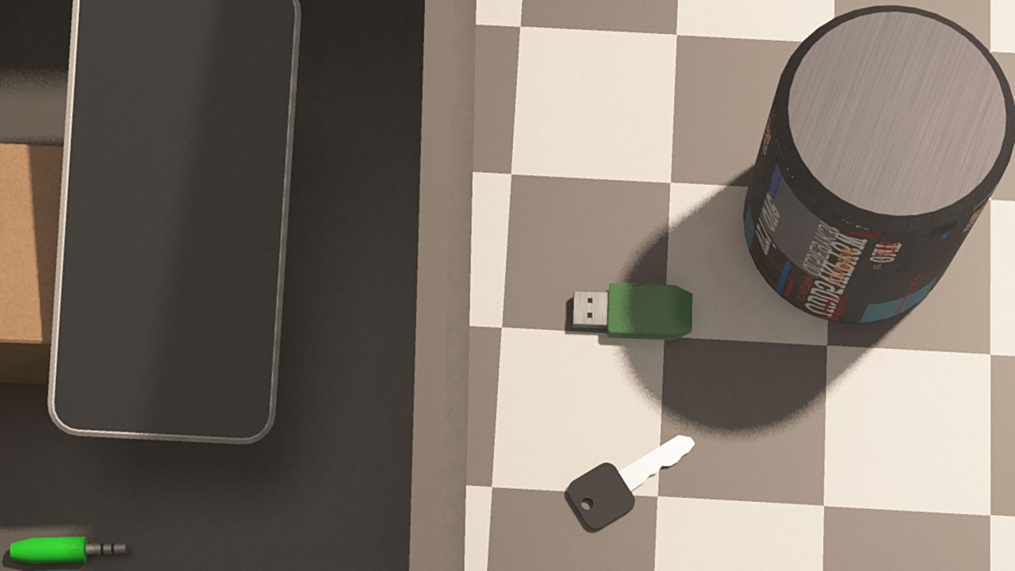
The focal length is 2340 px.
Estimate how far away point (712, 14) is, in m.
0.837
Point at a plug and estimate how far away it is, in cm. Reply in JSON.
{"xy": [61, 549], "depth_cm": 77.2}
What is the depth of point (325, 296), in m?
0.805
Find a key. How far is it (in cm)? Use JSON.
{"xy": [620, 484], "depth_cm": 78.6}
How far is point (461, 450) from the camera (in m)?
0.729
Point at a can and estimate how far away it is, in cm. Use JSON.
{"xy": [876, 162], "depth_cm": 70.5}
